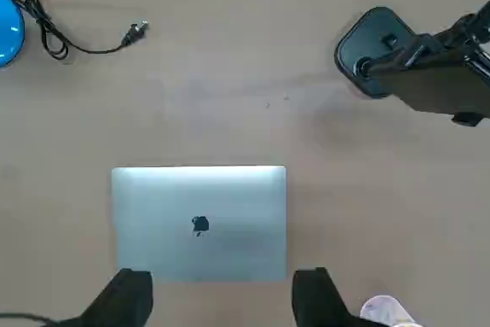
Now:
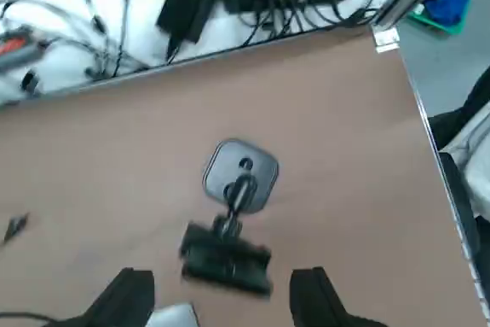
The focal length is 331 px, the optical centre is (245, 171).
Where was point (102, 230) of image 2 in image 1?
[217, 65]
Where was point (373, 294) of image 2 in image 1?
[460, 218]
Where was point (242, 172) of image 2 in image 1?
[381, 48]
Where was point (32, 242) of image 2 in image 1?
[145, 55]
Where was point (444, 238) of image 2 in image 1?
out of view
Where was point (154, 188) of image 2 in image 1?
[282, 38]
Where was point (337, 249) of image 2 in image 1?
[443, 163]
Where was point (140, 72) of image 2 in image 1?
out of view
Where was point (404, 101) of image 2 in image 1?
out of view
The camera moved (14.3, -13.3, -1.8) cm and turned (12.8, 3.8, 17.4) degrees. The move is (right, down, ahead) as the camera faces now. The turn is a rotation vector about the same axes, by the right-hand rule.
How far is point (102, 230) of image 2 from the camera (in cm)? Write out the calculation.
Same point in image 1: (217, 65)
Lens distortion: small
Without the rotation = (217, 65) rotated by (-12.8, -3.8, -17.4) degrees = (178, 156)
Parallax in x = 178 − 102 = 76 px
Pixels from centre = 178 − 245 = -67 px
Depth = (focal length × move right − pixels from centre × move ahead) ÷ parallax = (331 × 14.3 − (-67) × (-1.8)) ÷ 76 = (4733.3 − 120.6) ÷ 76 = 4612.7 ÷ 76 = 60.7 cm
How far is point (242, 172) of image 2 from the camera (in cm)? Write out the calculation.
Same point in image 1: (381, 48)
Lens distortion: small
Without the rotation = (381, 48) rotated by (-12.8, -3.8, -17.4) degrees = (320, 99)
Parallax in x = 320 − 242 = 78 px
Pixels from centre = 320 − 245 = 75 px
Depth = (focal length × move right − pixels from centre × move ahead) ÷ parallax = (331 × 14.3 − 75 × (-1.8)) ÷ 78 = (4733.3 − (-135)) ÷ 78 = 4868.3 ÷ 78 = 62.4 cm
